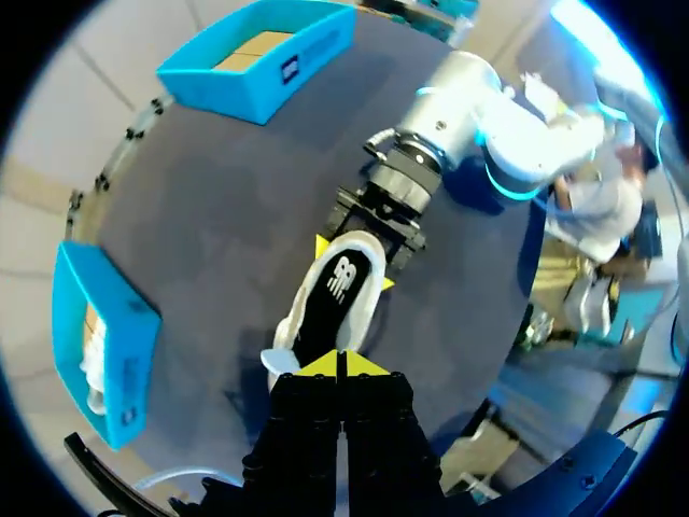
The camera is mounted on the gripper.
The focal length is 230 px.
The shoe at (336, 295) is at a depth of 0.31 meters.
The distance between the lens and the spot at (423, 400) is 0.34 meters.
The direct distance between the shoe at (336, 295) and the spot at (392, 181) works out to 0.17 meters.
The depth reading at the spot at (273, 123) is 0.36 meters.
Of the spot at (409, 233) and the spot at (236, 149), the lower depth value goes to the spot at (409, 233).
